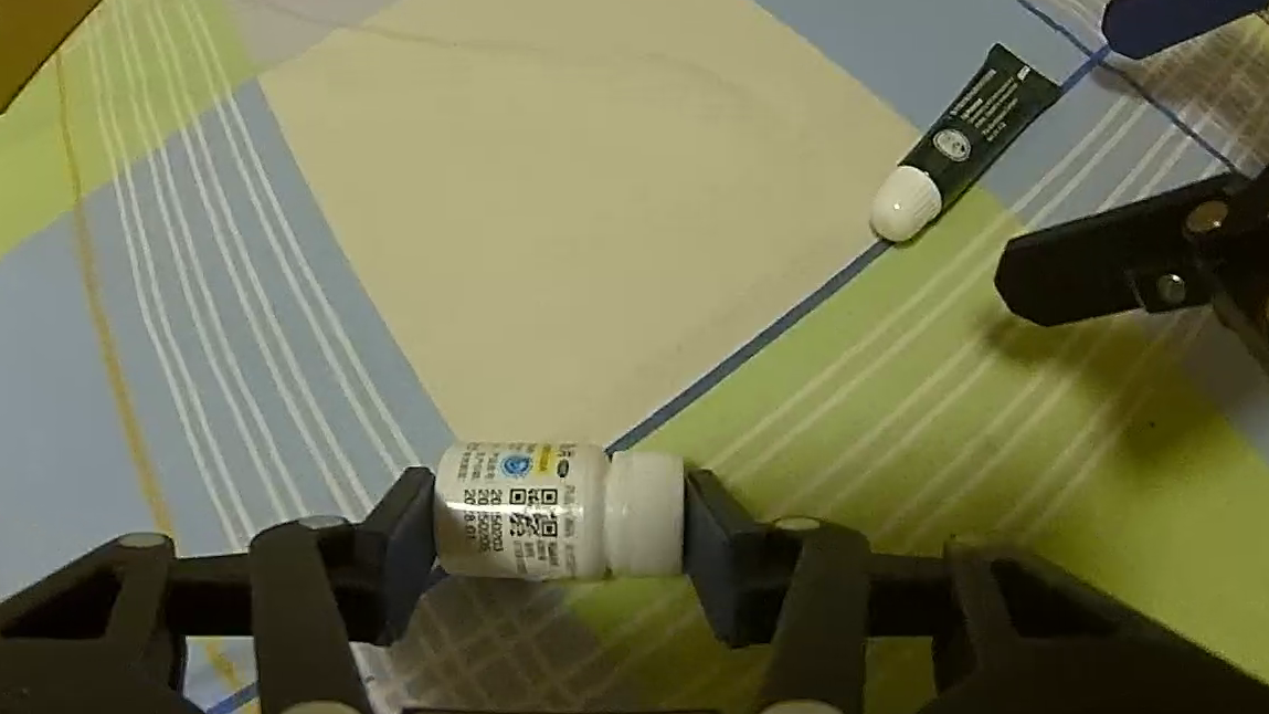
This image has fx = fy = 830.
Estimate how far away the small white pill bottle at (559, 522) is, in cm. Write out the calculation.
Real size ≈ 2.5 cm
Edges: (559, 443), (559, 579)
Size in pixels = 579 - 443 = 136 px
Distance from the camera = focal length * real size / size in pixels = 830 * 2.5 / 136 = 15.3 cm
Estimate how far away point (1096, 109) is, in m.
0.206
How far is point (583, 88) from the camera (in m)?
0.236
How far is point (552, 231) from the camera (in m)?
0.212
